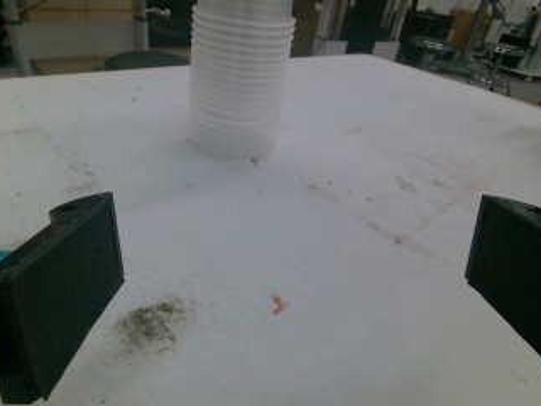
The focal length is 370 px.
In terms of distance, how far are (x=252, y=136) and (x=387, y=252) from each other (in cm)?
12.6

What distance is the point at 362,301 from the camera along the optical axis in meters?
0.176

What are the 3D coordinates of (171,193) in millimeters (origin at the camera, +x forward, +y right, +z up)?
(228, -62, 6)

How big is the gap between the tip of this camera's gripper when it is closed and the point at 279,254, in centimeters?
8.4

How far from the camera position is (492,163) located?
34.6 cm

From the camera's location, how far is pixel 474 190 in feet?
0.962

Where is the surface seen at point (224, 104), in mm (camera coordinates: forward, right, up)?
(255, -33, 69)

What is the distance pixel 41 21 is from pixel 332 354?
1.910 metres

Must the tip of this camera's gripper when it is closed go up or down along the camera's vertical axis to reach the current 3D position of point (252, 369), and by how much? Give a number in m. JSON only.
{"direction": "down", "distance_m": 0.055}

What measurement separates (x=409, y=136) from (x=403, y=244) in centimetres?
19.2

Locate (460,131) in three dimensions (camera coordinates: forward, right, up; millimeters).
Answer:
(411, 211, 80)

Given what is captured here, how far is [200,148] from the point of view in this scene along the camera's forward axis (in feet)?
0.919

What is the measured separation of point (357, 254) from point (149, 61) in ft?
4.069

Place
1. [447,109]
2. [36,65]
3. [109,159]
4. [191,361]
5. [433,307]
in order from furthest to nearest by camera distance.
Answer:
[36,65] → [447,109] → [109,159] → [433,307] → [191,361]

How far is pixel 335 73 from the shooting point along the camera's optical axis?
1.821 ft

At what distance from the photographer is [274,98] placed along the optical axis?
26.5 cm

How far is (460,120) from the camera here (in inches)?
17.48

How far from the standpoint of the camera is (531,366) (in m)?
0.159

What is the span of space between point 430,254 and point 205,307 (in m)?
0.133

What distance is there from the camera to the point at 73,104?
12.76 inches

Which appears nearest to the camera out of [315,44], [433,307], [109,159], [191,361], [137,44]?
[191,361]

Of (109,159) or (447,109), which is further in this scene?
(447,109)

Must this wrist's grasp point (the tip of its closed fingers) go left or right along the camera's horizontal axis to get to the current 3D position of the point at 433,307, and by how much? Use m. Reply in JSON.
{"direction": "right", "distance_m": 0.073}

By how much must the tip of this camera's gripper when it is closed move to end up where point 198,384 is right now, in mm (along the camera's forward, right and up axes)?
(16, -32, -58)

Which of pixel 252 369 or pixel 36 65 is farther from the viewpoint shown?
pixel 36 65

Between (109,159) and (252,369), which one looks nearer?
(252,369)

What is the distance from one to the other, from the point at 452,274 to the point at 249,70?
0.174m
